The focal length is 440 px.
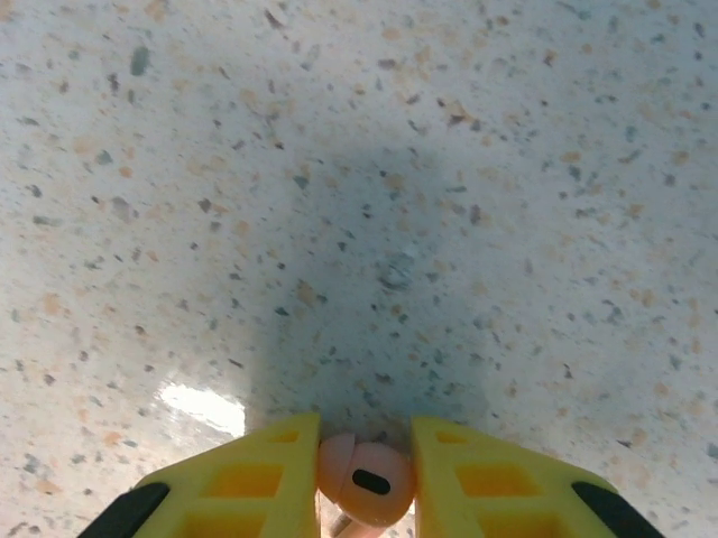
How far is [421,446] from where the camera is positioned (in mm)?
76

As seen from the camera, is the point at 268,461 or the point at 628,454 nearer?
the point at 268,461

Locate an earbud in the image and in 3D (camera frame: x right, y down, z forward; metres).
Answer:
(365, 484), at (0.001, 0.041, 0.084)

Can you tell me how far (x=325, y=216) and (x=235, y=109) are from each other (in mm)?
27

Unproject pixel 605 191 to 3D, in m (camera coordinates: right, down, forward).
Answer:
(0.049, -0.016, 0.087)

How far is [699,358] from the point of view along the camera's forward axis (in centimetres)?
9.2

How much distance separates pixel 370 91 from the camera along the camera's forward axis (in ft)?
0.275

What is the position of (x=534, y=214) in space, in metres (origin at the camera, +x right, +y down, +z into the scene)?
(0.035, -0.012, 0.087)

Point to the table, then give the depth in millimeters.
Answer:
(448, 168), 86 millimeters

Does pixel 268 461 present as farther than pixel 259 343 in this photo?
No

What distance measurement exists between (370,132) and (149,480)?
0.070 meters

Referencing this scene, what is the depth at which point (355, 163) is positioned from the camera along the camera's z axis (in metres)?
0.086

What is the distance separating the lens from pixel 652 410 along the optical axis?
0.094 m

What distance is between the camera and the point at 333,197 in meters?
0.087

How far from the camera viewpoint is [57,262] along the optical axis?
0.089 metres

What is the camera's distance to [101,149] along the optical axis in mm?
86

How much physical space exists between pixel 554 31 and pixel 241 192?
0.221 feet
